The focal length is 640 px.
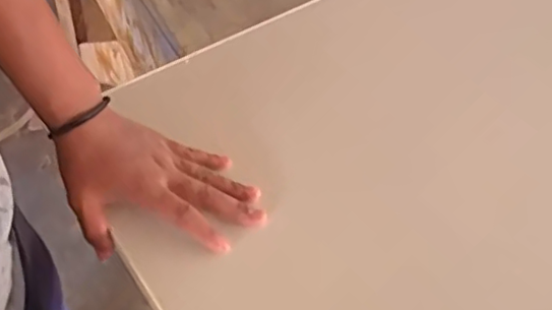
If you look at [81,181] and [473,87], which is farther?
[473,87]

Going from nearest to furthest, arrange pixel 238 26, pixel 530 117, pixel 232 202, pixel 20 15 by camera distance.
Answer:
1. pixel 20 15
2. pixel 232 202
3. pixel 238 26
4. pixel 530 117

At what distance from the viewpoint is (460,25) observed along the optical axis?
0.896 m

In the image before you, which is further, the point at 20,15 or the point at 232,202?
the point at 232,202

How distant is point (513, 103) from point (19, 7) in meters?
0.643

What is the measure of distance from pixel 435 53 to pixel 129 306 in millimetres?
842

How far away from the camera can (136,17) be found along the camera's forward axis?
0.812 meters

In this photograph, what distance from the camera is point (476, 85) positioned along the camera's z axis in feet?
2.867

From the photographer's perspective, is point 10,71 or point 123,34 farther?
point 123,34

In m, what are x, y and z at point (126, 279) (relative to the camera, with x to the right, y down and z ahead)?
(-0.331, 0.275, 1.390)

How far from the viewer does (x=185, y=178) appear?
49.5 centimetres

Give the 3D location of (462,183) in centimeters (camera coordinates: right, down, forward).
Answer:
(22.5, 3.4, 83.7)

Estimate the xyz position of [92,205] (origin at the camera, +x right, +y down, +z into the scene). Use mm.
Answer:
(-142, 40, 480)

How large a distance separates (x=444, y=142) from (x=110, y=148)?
0.512 m

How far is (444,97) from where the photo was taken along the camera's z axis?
874 mm

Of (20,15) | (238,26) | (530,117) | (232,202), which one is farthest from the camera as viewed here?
(530,117)

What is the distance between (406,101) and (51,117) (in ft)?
1.741

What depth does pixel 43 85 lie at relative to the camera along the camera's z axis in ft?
1.496

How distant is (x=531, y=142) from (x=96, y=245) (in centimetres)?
55.8

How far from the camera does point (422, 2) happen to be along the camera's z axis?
0.895m

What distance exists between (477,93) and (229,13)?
34.8 centimetres

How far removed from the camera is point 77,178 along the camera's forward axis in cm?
47.1

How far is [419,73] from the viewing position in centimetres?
87.7
